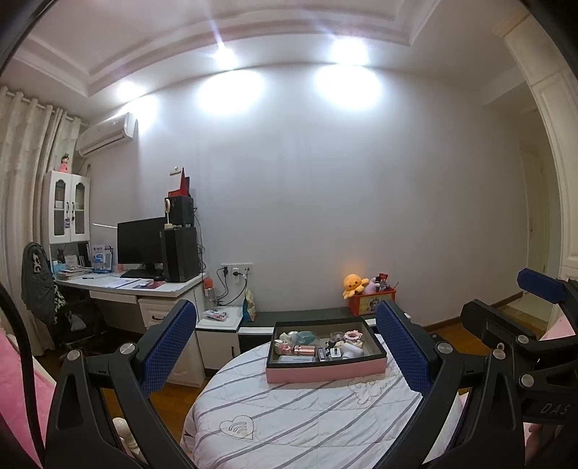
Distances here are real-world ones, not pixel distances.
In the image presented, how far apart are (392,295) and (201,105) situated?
2179 mm

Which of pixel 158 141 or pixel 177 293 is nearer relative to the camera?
pixel 177 293

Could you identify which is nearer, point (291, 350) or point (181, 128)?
point (291, 350)

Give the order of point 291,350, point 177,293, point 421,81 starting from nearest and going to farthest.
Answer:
point 291,350 < point 177,293 < point 421,81

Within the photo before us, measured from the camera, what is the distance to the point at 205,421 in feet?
0.943

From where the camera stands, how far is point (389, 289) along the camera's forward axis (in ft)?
4.822

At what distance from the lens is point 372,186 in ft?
5.249

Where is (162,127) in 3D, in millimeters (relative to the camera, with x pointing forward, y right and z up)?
(1627, -1110, 1007)

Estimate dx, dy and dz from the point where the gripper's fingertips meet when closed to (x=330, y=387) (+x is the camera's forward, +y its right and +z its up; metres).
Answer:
(0.262, 0.099, -0.288)

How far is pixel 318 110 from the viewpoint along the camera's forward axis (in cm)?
159.2

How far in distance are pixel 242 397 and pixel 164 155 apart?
6.208 ft

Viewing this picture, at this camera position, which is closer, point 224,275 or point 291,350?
point 291,350

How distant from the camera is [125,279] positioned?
1.390 m

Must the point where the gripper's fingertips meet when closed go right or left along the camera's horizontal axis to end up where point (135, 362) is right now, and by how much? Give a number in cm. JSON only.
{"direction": "left", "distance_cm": 5.8}

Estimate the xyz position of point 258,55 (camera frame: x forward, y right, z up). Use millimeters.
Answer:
(1429, -218, 1579)

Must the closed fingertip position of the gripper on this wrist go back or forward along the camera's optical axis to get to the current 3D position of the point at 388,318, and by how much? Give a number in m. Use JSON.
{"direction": "back", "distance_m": 0.031}

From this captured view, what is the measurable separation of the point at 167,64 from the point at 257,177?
136.9cm

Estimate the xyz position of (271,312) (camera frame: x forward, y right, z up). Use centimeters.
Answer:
(161.7, -9.6, -56.5)

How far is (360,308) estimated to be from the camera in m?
1.423

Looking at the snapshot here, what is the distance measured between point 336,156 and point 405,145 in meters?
0.659

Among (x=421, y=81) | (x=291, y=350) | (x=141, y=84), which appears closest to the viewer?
(x=291, y=350)

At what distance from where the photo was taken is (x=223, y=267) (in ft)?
5.382

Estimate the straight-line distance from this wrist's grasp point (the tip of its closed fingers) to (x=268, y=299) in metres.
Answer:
1.583

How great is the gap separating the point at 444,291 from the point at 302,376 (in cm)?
187.6

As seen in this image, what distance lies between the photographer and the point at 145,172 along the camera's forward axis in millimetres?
1643

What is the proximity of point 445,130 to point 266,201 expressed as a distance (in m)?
1.891

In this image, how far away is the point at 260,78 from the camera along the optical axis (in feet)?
5.232
